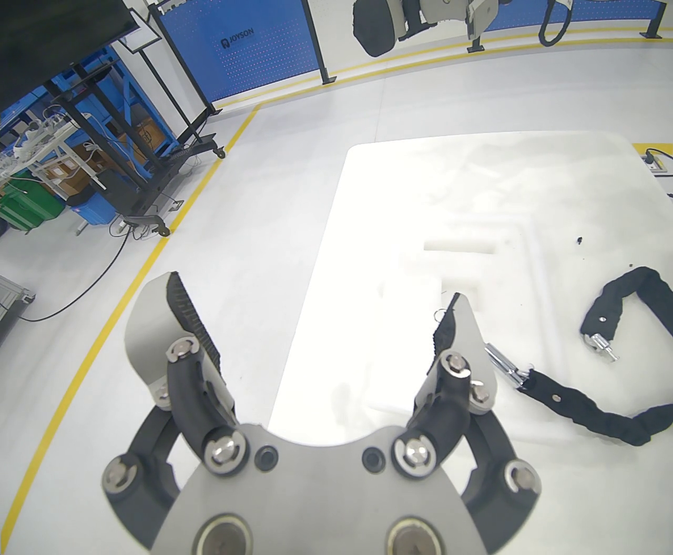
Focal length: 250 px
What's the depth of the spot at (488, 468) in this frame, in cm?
6.8 cm
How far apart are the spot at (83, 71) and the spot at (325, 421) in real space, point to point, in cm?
210.3 cm
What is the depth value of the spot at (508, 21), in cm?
194.3 cm
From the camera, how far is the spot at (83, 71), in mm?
1233 mm
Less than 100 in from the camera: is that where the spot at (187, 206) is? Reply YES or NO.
YES
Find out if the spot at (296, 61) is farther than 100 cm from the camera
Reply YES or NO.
YES
